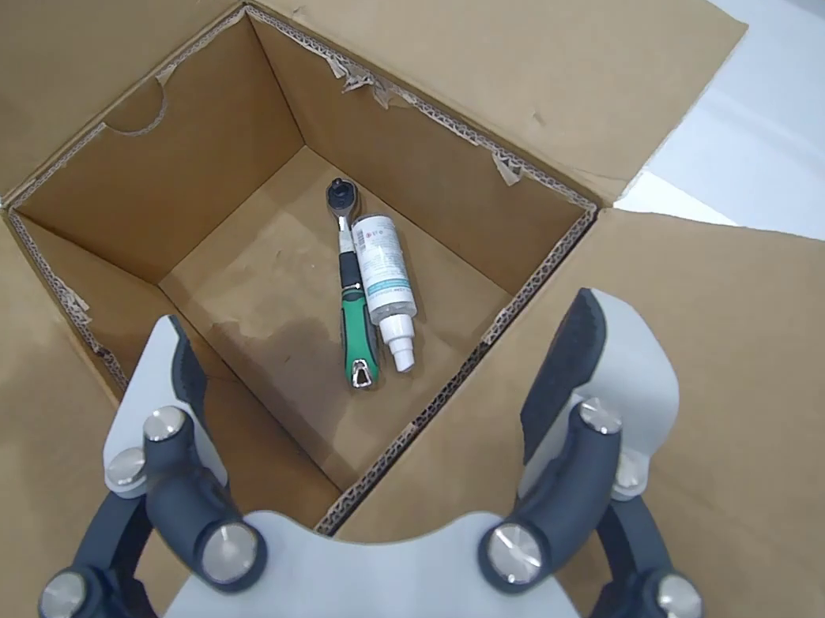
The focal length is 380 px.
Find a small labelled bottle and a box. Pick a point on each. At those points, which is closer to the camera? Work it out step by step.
Small labelled bottle: pixel (374, 237), depth: about 31.8 cm
Box: pixel (491, 72), depth: about 21.2 cm
Comparison: 21.2 < 31.8
Closer to the camera: box
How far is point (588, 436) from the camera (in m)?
0.070
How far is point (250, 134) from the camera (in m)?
0.357
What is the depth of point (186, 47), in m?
0.275
